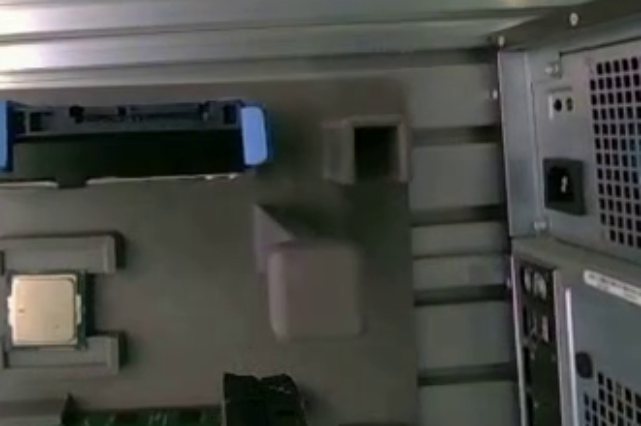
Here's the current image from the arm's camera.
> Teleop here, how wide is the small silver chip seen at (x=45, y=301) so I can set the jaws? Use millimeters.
~33 mm
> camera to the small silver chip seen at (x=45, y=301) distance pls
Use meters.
~0.352 m
